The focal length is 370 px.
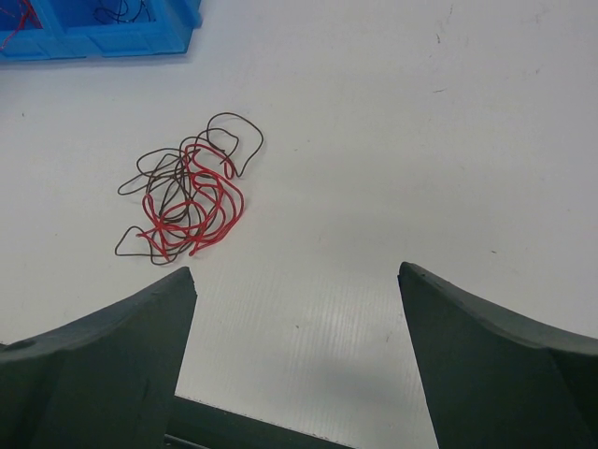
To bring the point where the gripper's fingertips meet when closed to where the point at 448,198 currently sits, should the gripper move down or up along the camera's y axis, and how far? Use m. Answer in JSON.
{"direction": "up", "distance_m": 0.046}

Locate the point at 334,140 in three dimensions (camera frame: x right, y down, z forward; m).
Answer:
(0.037, -0.093, 0.382)

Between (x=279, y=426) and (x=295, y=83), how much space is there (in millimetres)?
349

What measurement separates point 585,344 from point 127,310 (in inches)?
4.13

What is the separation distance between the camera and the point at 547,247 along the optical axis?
12.24 inches

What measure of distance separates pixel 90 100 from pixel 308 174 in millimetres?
315

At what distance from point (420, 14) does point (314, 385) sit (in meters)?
0.412

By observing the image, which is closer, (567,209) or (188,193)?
(567,209)

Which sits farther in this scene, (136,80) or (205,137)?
(136,80)

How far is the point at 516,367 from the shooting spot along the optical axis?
0.070 meters

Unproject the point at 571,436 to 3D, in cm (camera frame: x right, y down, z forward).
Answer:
(4.5, 3.5, 6.0)

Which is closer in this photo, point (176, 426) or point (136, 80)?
point (176, 426)

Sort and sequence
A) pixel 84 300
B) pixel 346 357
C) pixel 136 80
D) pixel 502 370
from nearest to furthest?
pixel 502 370
pixel 346 357
pixel 84 300
pixel 136 80

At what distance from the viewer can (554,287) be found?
0.984ft

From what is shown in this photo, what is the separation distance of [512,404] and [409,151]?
31.9 centimetres

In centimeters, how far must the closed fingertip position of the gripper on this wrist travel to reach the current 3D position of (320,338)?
19.1

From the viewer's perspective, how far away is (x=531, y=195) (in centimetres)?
32.7

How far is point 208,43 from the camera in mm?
459

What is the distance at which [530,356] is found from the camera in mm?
65

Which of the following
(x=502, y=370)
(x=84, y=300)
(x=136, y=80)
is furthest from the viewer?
(x=136, y=80)

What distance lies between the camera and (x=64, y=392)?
6.7 centimetres

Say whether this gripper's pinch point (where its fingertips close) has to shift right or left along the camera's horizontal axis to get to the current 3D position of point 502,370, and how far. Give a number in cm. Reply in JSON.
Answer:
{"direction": "right", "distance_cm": 4.3}

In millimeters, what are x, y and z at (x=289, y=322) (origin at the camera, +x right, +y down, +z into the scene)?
(-10, 85, 332)

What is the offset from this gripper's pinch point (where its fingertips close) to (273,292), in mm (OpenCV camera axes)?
(-24, 42, 194)

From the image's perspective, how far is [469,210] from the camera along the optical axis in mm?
333

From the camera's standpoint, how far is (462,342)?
0.093 m

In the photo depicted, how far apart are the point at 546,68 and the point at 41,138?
0.589 metres
